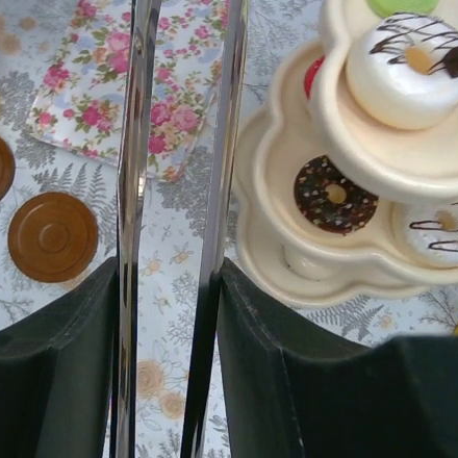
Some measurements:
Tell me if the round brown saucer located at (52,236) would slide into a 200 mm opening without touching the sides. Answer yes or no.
Yes

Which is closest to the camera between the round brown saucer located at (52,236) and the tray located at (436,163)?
The tray, by the look of it.

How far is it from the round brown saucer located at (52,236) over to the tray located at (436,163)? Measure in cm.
40 cm or so.

